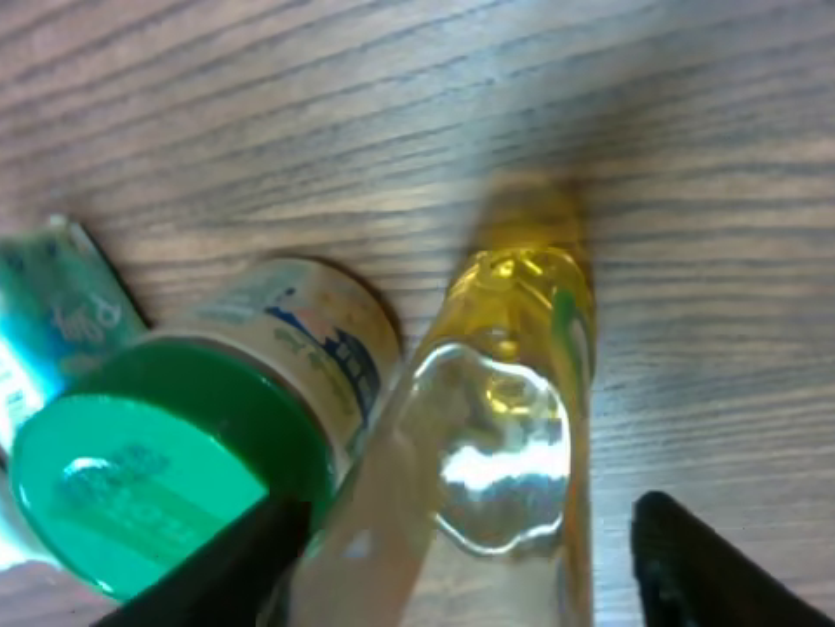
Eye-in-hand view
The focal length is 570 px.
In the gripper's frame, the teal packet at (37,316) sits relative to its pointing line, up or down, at 0.1 in up.
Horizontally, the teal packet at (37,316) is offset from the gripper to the left.
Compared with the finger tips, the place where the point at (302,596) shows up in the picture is lower.
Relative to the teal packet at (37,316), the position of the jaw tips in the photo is lower.
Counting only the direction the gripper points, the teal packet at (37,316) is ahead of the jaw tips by 2.9 in.
